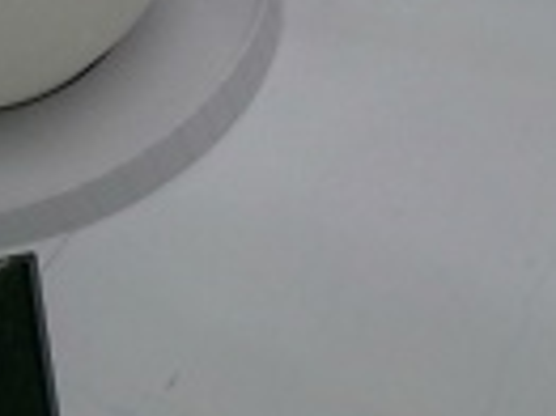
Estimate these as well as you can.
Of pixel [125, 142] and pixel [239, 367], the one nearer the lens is pixel [239, 367].
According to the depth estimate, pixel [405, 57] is 0.288 meters from the camera.
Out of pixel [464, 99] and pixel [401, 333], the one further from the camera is pixel [464, 99].
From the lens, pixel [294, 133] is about 0.278 meters away.
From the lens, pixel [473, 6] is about 0.295 meters away.
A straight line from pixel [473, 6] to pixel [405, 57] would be 0.030 meters long.
